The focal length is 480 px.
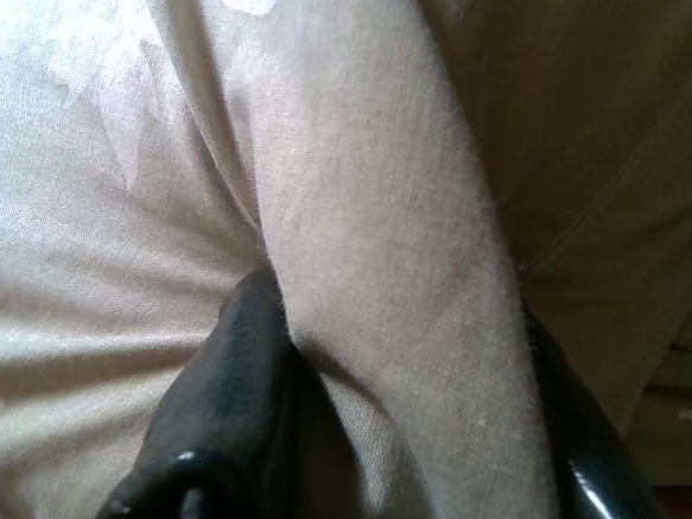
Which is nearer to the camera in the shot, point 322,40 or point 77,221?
point 322,40

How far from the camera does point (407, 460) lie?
0.203 ft

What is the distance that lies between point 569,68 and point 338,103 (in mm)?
41

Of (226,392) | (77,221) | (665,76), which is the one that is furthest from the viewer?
(77,221)

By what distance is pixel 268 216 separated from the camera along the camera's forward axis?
2.83 inches

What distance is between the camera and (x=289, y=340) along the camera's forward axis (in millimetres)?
66

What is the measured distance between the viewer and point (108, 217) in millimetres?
98

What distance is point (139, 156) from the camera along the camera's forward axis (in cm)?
9.4

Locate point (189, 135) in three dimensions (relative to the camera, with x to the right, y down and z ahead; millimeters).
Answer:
(-30, -23, 88)

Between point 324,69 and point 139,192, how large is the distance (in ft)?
0.174

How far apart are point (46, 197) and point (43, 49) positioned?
0.109 feet

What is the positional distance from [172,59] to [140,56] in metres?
0.014

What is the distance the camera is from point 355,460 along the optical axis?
65 millimetres

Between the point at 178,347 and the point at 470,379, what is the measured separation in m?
0.061

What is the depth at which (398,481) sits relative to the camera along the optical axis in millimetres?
62

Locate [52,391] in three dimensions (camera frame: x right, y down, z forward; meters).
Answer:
(-0.062, 0.028, 0.099)

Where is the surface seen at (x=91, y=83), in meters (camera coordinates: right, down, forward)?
(-0.053, -0.037, 0.098)

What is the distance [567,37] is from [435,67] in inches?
1.15

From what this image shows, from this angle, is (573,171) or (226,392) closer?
(226,392)

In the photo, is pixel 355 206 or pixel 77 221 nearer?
pixel 355 206

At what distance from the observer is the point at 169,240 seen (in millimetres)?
95

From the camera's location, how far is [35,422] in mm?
99

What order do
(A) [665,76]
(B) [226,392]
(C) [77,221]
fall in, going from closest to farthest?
(B) [226,392] → (A) [665,76] → (C) [77,221]
